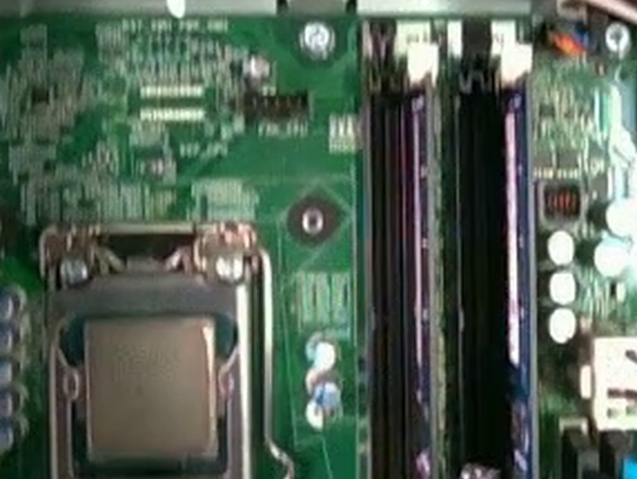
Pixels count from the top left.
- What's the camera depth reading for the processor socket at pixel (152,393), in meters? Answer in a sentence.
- It's 0.209 meters away.
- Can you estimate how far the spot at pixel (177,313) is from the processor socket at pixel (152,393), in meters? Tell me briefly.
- Somewhere around 0.019 meters.
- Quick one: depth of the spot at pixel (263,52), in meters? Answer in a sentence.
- That's 0.210 meters.
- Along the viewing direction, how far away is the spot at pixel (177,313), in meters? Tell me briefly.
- Maybe 0.209 meters.
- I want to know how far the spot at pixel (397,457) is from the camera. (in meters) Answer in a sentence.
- It's 0.212 meters away.
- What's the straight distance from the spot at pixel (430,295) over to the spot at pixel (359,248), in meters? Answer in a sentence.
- They're about 0.020 meters apart.
